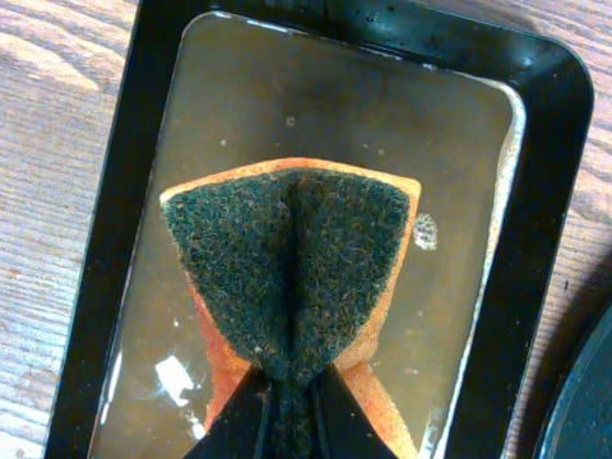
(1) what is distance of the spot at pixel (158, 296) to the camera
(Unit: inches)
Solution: 8 in
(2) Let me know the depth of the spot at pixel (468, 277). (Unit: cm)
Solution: 21 cm
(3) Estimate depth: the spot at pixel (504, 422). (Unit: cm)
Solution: 18 cm
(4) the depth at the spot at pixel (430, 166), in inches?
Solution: 8 in
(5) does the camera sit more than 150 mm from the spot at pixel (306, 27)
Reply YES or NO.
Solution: YES
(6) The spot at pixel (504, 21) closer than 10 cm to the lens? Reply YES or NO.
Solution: NO
